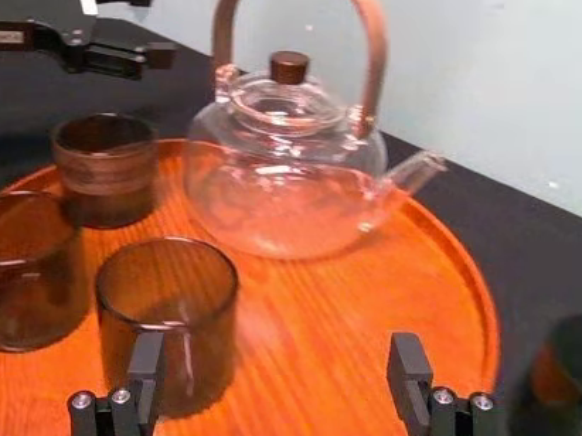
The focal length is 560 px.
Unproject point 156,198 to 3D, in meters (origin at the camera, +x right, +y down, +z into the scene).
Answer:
(-0.103, -0.015, 0.422)

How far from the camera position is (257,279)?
354 mm

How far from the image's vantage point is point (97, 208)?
0.37 metres

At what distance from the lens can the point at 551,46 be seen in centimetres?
44.7

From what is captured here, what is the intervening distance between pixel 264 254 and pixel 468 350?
5.23 inches

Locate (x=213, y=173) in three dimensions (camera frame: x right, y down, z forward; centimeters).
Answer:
(-5.1, -2.9, 35.7)

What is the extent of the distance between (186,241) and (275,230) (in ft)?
0.27

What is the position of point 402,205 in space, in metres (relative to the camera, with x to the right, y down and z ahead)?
(0.084, -0.010, 0.429)

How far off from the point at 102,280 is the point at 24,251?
10.2 centimetres

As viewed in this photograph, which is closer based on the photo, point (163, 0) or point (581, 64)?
point (581, 64)

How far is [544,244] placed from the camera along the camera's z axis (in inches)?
16.66

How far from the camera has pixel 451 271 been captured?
0.38 metres

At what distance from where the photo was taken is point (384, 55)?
1.050 ft

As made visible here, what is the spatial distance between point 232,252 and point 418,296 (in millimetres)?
122

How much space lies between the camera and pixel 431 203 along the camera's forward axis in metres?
0.46

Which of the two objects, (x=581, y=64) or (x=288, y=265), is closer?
(x=288, y=265)

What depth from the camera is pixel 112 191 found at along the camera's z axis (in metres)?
0.37

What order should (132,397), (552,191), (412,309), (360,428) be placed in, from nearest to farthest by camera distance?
(132,397), (360,428), (412,309), (552,191)

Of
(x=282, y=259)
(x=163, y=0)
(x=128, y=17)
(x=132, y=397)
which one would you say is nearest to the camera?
(x=132, y=397)

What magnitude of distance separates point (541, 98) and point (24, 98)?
502 mm

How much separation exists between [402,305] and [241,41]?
46.8cm

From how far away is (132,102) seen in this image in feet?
1.91

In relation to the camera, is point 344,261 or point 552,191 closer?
point 344,261
